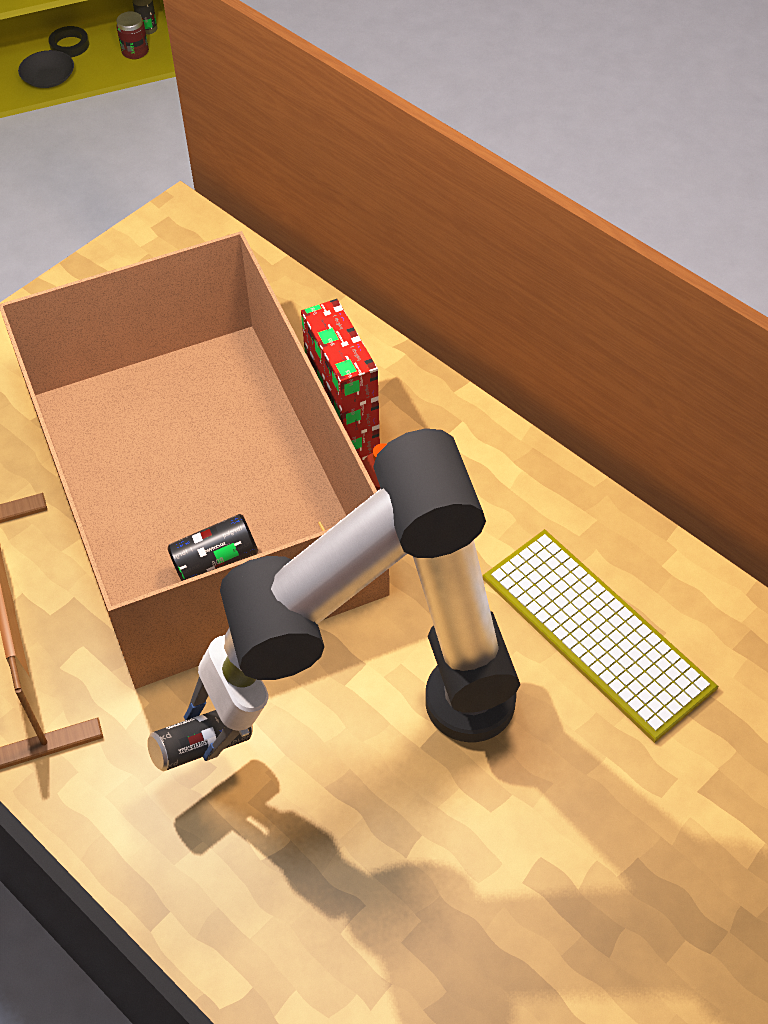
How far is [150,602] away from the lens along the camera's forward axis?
1860 millimetres

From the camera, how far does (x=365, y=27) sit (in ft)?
12.97

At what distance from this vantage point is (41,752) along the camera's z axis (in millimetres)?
1949

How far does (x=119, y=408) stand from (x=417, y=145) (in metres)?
0.66

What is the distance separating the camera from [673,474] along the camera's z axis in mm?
2157

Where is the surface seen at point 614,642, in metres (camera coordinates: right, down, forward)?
(0.336, 0.190, 2.032)

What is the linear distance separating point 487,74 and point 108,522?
2.17 meters

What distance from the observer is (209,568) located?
2052mm

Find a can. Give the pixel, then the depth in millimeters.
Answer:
(213, 547), 2043 millimeters

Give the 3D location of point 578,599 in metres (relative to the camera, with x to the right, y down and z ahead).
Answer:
(0.289, 0.130, 2.072)

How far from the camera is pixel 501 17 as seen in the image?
397.2 centimetres

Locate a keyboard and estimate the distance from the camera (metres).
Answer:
(600, 635), 2.037 metres

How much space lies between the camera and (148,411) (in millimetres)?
2309

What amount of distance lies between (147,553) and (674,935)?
0.95 m

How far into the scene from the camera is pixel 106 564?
7.011 ft

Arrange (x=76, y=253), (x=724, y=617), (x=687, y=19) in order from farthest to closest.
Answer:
(x=687, y=19), (x=76, y=253), (x=724, y=617)

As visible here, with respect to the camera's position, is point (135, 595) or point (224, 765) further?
point (135, 595)

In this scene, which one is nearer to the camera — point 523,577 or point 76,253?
point 523,577

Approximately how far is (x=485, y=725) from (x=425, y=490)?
560 millimetres
